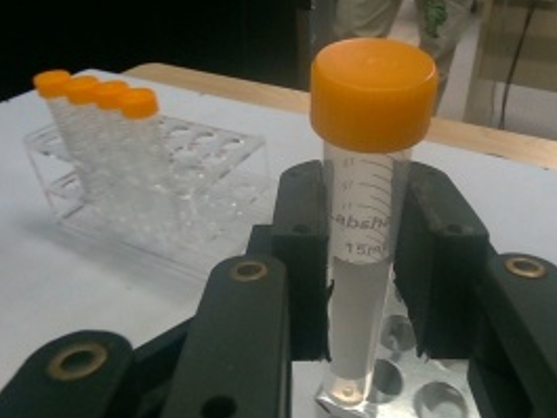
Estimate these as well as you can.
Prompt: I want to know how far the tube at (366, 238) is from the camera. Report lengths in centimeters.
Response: 8.1 centimeters

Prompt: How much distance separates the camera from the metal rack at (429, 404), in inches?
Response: 5.8 inches

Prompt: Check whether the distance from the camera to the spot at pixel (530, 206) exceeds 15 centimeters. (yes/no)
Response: Yes

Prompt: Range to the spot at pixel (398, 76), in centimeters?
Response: 6.2 centimeters

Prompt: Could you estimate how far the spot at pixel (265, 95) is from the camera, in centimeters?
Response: 61.4 centimeters

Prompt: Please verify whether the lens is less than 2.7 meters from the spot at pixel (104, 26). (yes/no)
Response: Yes

